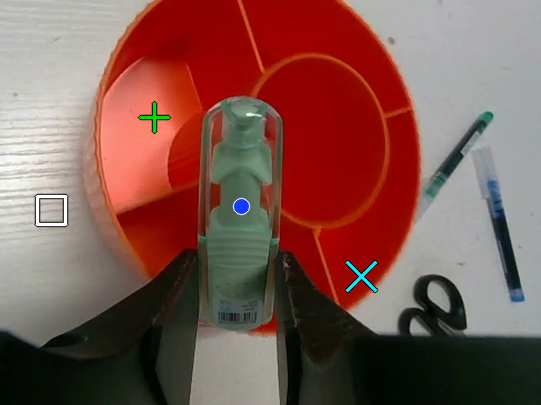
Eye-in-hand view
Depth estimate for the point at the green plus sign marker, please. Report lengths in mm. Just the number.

243

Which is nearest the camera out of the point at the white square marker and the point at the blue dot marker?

point at the blue dot marker

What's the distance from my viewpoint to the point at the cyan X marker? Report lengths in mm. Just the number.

199

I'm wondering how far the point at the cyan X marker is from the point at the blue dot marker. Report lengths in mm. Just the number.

89

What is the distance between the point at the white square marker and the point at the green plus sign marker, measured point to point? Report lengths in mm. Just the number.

74

